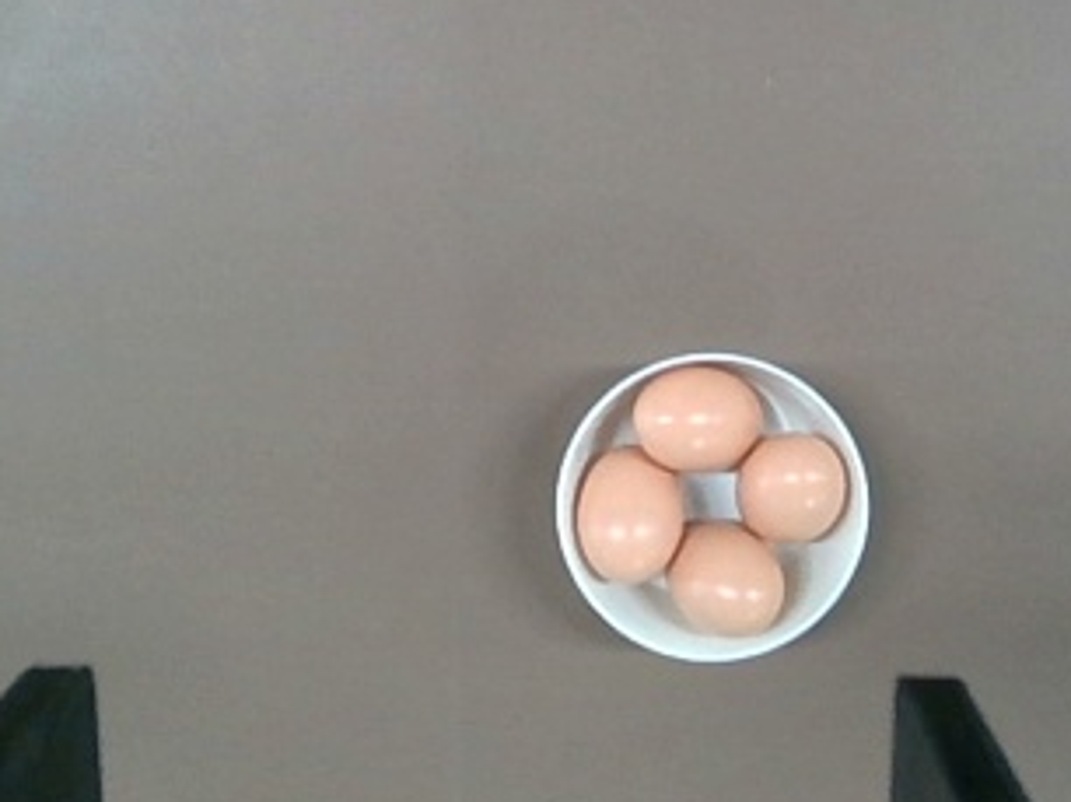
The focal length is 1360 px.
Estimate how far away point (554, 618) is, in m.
0.57
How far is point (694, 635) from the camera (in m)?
0.53
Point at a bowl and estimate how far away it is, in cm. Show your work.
Position in the image: (817, 572)
Edges: (558, 507), (869, 507)
Apparent size = 869 − 558 = 311 px
Real size ≈ 12.1 cm
Distance = focal length × real size / apparent size = 1360 × 12.1 / 311 = 52.9 cm
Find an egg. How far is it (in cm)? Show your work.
Position in the image: (701, 415)
Edges: (635, 418), (761, 418)
Apparent size = 761 − 635 = 126 px
Real size ≈ 4.9 cm
Distance = focal length × real size / apparent size = 1360 × 4.9 / 126 = 52.9 cm
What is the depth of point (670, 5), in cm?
56.1
